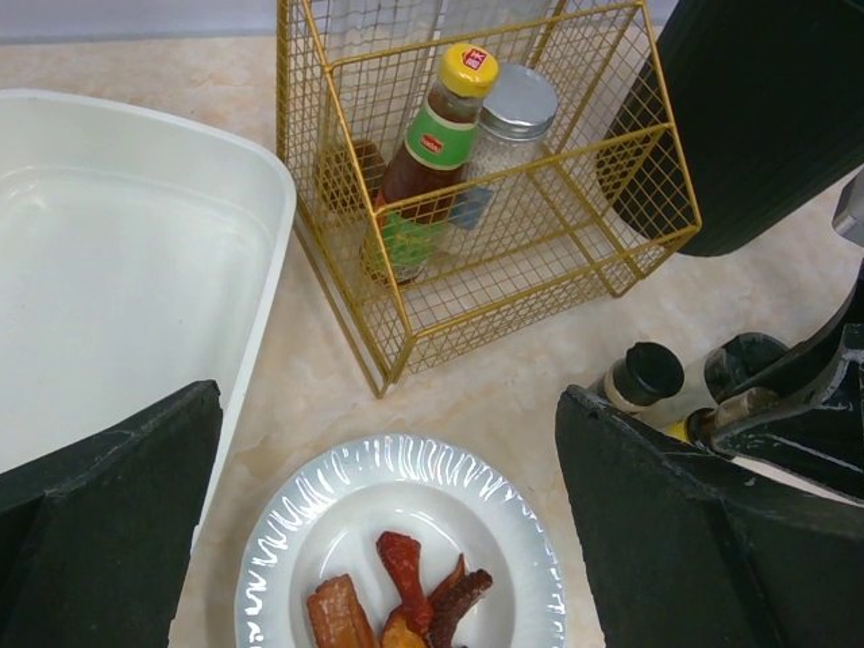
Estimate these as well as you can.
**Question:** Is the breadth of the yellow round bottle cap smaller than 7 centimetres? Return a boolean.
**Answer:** True

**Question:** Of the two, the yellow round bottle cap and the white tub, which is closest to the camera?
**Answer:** The yellow round bottle cap

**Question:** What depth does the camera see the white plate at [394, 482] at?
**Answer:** 40.2 centimetres

